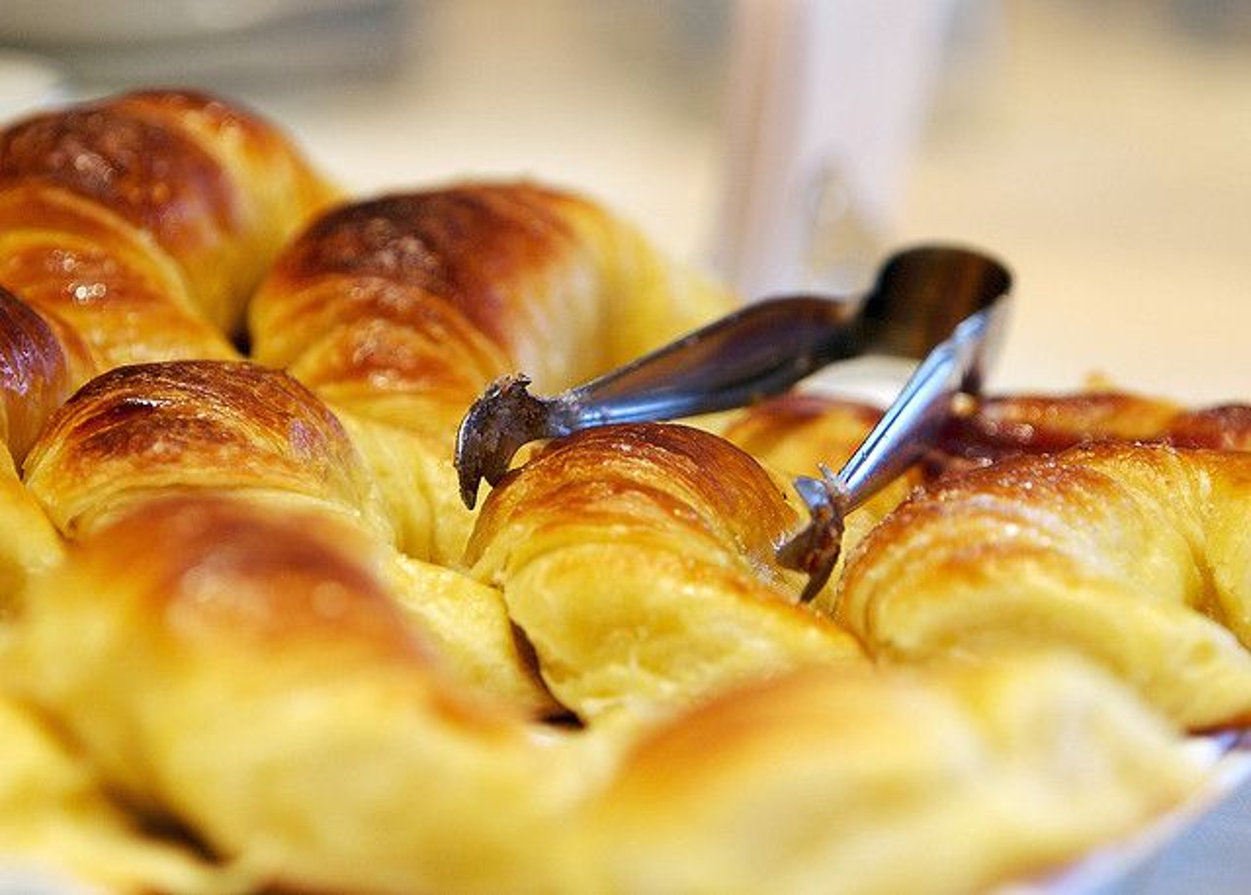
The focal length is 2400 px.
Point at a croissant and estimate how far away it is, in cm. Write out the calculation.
Location: (458, 321)
Edges: (258, 360), (700, 278)
Span in the image = √((700 − 258)² + (360 − 278)²) = 450 px
Physical span ≈ 11.4 cm
Depth = focal length × physical span ÷ span in the image = 2400 × 11.4 ÷ 450 = 60.8 cm
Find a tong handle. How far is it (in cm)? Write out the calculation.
Location: (718, 366)
Edges: (554, 421), (851, 319)
Span in the image = √((851 − 554)² + (421 − 319)²) = 314 px
Physical span ≈ 7.7 cm
Depth = focal length × physical span ÷ span in the image = 2400 × 7.7 ÷ 314 = 58.9 cm
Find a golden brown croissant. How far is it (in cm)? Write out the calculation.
Location: (264, 468)
Edges: (77, 393), (550, 702)
Span in the image = √((550 − 77)² + (702 − 393)²) = 565 px
Physical span ≈ 11.4 cm
Depth = focal length × physical span ÷ span in the image = 2400 × 11.4 ÷ 565 = 48.4 cm
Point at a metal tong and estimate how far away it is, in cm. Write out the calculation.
Location: (776, 360)
Edges: (456, 454), (999, 329)
Span in the image = √((999 − 456)² + (454 − 329)²) = 557 px
Physical span ≈ 13.7 cm
Depth = focal length × physical span ÷ span in the image = 2400 × 13.7 ÷ 557 = 59.0 cm
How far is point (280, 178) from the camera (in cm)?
69.0
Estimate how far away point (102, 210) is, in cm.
61.7
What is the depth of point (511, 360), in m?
0.60
